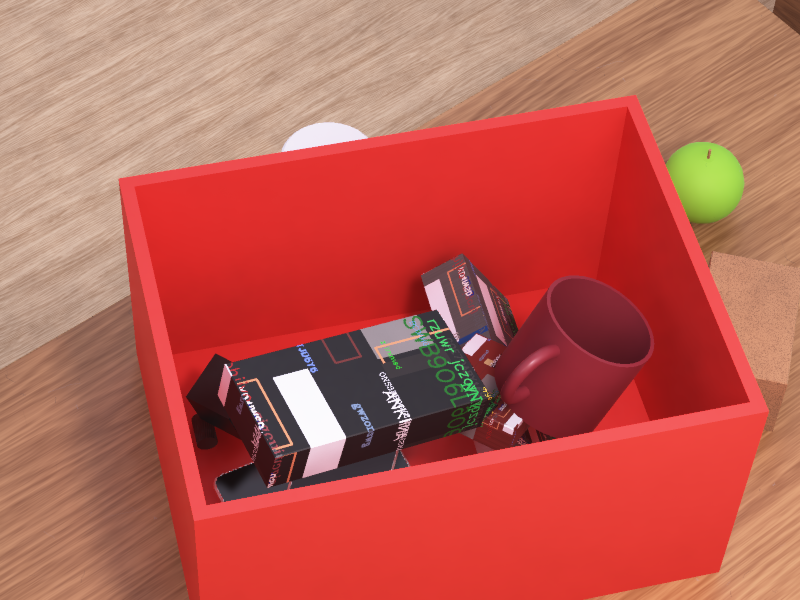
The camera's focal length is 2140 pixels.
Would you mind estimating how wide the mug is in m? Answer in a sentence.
For the mug, the width is 0.09 meters.
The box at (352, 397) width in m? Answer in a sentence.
Edge to edge, the box at (352, 397) spans 0.09 meters.
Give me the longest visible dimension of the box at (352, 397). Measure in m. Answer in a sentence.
The true length of the box at (352, 397), not its pixel size, is 0.18 meters.
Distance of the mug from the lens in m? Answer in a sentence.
Measured from the camera, the mug is 1.52 meters away.
